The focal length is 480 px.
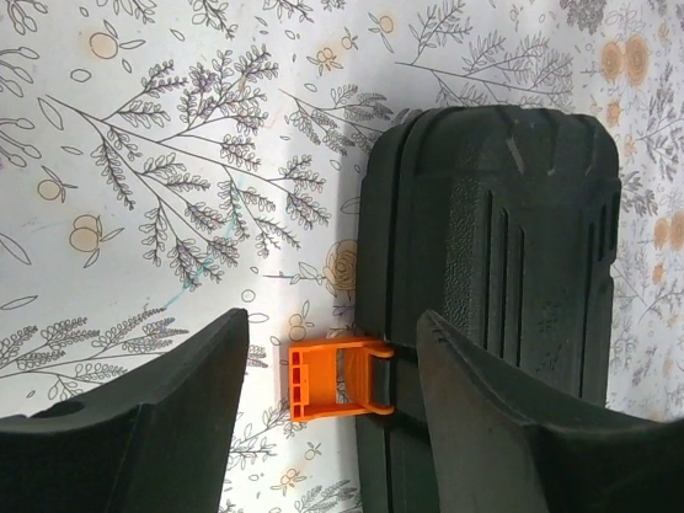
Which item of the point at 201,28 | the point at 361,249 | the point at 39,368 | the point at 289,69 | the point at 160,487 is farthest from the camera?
the point at 361,249

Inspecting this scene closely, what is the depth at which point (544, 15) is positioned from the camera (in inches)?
12.26

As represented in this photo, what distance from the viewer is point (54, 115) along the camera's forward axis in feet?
0.535

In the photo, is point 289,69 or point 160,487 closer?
point 160,487

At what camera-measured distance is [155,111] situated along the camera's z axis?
182 millimetres

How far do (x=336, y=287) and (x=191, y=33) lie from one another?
0.127 metres

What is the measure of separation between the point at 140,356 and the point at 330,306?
0.294ft

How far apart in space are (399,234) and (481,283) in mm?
42

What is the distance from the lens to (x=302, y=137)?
8.60 inches

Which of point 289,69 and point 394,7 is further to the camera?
point 394,7

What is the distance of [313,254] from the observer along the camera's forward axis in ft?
0.748

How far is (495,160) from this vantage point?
0.196m

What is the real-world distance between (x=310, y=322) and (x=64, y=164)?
0.402 feet

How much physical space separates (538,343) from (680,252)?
355 millimetres

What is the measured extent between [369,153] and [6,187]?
0.153 m

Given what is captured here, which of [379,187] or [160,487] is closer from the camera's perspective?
[160,487]

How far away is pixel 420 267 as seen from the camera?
202mm

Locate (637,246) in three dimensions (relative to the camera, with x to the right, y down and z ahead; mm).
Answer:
(263, -9, 420)

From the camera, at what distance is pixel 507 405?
7.8 cm

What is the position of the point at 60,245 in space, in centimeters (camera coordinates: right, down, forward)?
(-9.9, -0.4, 16.8)

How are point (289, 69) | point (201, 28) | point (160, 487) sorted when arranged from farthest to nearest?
point (289, 69) > point (201, 28) > point (160, 487)

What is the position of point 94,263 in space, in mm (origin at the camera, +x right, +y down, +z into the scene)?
(-91, 3, 174)

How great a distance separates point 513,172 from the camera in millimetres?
204
